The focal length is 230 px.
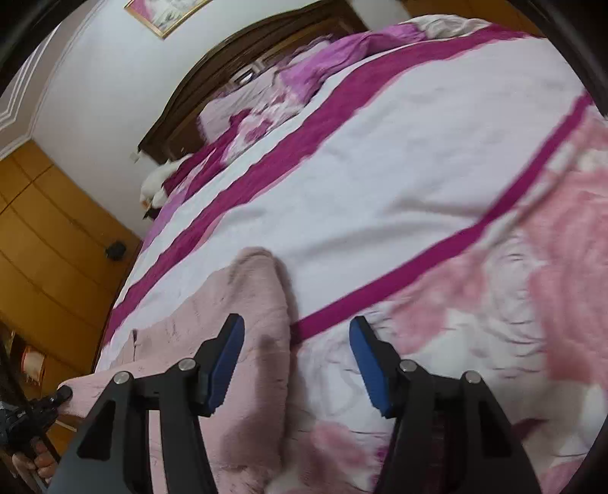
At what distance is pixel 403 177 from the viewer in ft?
0.466

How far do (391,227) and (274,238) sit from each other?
0.113 m

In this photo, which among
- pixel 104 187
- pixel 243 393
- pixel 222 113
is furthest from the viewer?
pixel 104 187

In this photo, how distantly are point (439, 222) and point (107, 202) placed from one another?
9.078 ft

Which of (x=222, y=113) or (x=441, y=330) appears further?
(x=222, y=113)

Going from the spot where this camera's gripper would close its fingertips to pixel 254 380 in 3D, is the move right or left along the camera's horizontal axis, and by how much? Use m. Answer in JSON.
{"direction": "left", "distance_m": 0.025}

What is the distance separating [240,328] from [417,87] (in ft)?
0.871

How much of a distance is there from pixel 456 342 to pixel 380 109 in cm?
22.6

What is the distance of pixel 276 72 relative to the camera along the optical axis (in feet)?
3.326

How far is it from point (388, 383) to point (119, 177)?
252.1 cm

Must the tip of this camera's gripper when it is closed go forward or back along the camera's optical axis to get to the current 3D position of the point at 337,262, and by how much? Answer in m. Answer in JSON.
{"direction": "forward", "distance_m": 0.023}

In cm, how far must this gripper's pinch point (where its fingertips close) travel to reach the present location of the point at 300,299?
3.0

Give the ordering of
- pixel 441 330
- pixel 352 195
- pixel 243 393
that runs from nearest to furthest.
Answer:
pixel 441 330, pixel 243 393, pixel 352 195

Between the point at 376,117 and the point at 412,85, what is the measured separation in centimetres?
6.2

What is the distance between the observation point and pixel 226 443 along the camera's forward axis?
0.100 m

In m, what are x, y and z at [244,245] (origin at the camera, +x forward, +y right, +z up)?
(0.247, -0.054, 0.015)

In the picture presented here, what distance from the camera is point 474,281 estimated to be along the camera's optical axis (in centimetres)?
8.5

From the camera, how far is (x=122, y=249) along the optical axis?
1873mm

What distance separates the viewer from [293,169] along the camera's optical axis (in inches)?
10.77

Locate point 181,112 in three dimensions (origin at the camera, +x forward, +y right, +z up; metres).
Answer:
(1.378, -0.875, 1.136)

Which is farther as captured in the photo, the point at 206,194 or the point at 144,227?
the point at 144,227

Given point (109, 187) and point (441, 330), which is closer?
point (441, 330)

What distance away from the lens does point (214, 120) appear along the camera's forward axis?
4.361 feet

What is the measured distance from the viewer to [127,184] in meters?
1.760

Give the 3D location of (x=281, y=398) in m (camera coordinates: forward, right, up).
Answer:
(0.115, -0.007, -0.079)

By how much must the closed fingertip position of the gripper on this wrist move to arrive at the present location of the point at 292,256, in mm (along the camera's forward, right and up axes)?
(56, -3, 39)

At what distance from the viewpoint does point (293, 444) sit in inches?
3.80
